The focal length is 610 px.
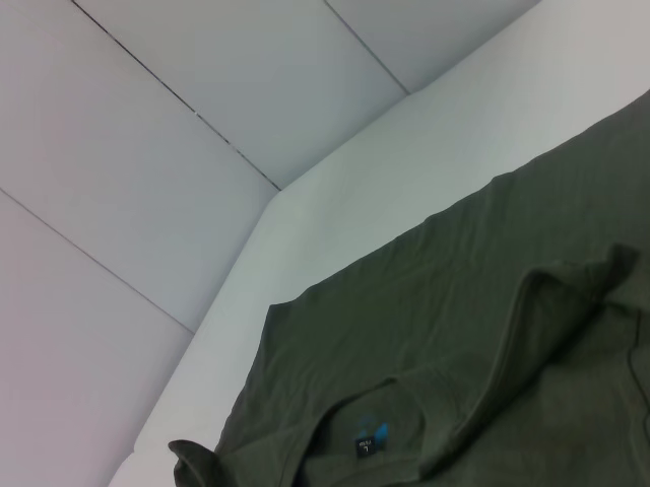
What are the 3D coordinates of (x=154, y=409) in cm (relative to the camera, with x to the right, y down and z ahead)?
(-26.1, 24.2, 91.9)

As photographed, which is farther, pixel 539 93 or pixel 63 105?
pixel 63 105

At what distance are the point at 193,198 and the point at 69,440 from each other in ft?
1.54

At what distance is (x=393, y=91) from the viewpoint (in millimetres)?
1032

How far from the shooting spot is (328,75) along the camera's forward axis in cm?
104.8

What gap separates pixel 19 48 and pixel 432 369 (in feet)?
2.99

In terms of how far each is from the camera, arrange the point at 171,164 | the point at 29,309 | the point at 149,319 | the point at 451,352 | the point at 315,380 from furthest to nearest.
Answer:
the point at 171,164
the point at 149,319
the point at 29,309
the point at 315,380
the point at 451,352

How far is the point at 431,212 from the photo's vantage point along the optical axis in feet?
2.17

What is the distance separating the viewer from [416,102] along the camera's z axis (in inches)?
38.13

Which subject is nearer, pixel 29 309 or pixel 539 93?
pixel 539 93

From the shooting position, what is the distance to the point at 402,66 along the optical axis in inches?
39.09

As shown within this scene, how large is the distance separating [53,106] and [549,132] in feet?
2.66

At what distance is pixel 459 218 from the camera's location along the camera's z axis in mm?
605

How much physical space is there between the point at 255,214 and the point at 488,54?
55.9 cm

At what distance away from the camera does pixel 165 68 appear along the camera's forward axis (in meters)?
1.14

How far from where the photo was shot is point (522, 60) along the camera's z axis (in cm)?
75.7

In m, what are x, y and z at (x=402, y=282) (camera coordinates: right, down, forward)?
(0.070, 0.036, 0.603)
